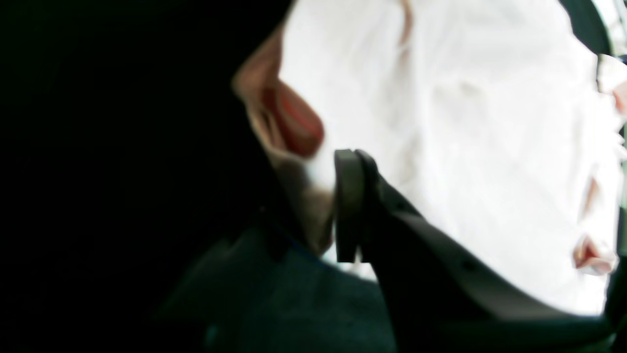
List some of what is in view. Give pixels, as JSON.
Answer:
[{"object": "T-shirt", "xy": [465, 122]}]

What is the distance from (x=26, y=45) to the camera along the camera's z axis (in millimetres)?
70

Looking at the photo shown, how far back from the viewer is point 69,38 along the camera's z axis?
0.244 feet

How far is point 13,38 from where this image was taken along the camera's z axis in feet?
0.225

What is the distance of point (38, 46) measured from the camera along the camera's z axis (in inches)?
2.80

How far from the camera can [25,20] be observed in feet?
0.229

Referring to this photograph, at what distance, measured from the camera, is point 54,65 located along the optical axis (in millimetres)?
73

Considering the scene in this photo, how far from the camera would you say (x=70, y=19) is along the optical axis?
7.4 centimetres
